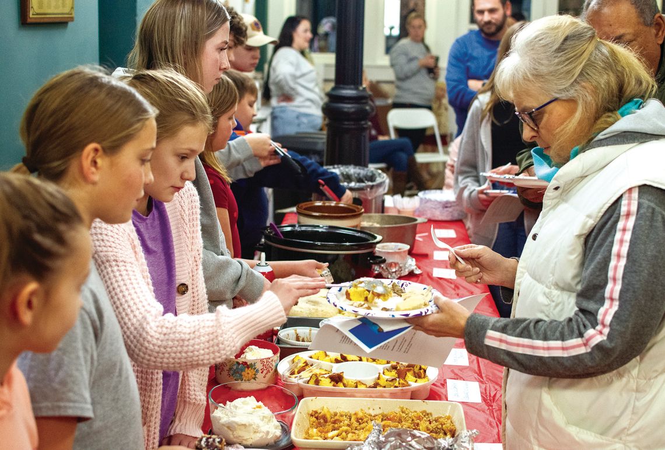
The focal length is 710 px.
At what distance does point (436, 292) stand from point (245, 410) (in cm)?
51

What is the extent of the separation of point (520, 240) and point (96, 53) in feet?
6.67

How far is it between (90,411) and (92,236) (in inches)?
13.3

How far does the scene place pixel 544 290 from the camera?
1.47m

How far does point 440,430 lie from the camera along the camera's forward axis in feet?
5.20

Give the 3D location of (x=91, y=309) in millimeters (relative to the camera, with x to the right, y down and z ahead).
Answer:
(-372, 129, 1088)

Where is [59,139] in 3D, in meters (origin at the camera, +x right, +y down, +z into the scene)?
(-0.43, -0.13, 1.12)

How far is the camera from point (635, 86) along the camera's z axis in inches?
57.3

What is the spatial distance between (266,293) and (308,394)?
0.45 metres

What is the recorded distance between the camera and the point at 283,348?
6.61ft

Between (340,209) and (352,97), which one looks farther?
(352,97)

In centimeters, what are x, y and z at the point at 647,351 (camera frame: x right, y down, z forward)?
(62, 25, 138)

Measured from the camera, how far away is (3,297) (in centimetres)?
84

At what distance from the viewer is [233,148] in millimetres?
2967

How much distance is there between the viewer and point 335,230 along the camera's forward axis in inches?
111

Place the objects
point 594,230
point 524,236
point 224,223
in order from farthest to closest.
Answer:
point 524,236 → point 224,223 → point 594,230

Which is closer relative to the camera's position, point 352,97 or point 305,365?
point 305,365

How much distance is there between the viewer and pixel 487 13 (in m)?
5.34

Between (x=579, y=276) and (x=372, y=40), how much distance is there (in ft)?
29.9

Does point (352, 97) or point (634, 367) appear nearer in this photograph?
point (634, 367)

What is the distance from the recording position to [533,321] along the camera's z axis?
142 cm

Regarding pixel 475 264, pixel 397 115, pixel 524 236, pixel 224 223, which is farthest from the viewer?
pixel 397 115

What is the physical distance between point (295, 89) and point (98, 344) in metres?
6.66
